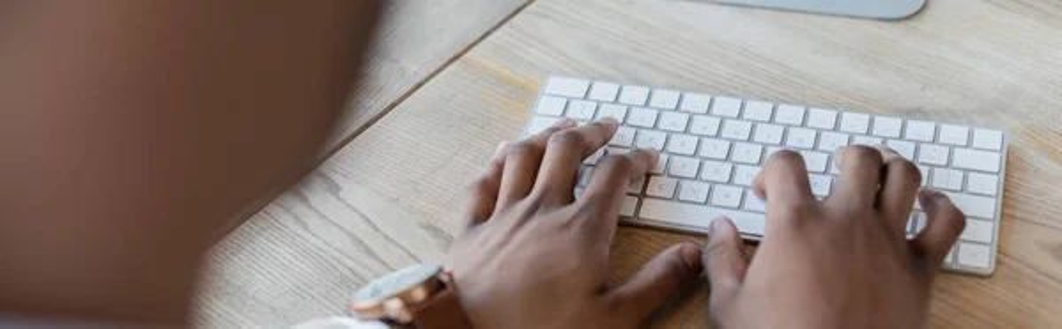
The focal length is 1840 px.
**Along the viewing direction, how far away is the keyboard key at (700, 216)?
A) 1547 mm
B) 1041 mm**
B

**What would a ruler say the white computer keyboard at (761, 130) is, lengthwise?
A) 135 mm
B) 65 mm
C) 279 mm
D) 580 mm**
C

